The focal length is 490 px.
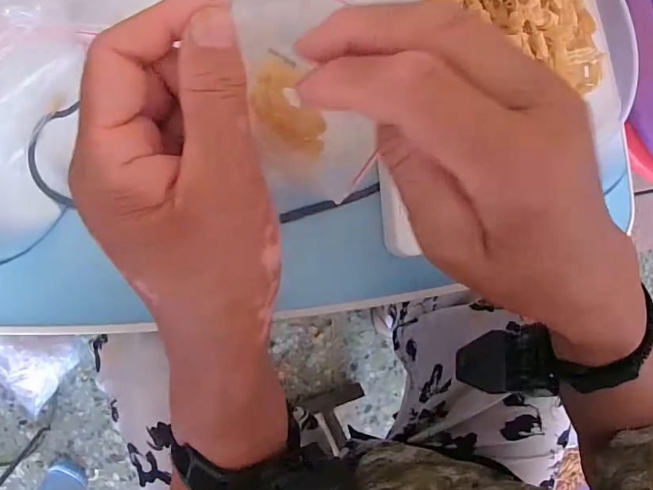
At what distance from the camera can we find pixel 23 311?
26.4cm

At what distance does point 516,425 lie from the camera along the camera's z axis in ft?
1.353

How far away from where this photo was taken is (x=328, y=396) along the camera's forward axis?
0.827m

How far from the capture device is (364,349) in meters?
0.859

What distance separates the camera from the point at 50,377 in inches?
25.87

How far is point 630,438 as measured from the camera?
24.4cm

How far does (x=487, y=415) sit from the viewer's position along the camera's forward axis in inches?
16.76
